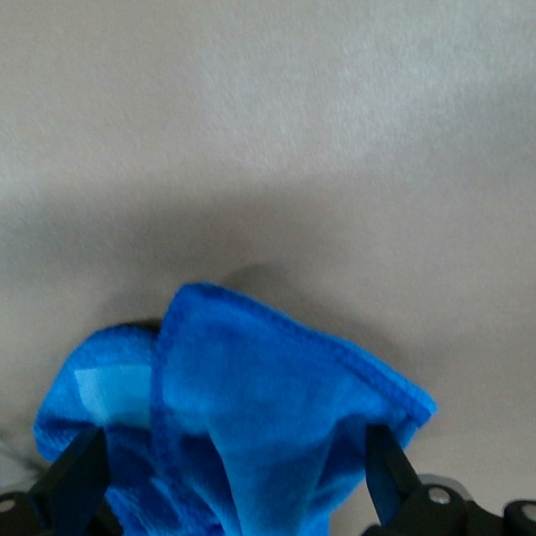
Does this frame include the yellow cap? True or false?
false
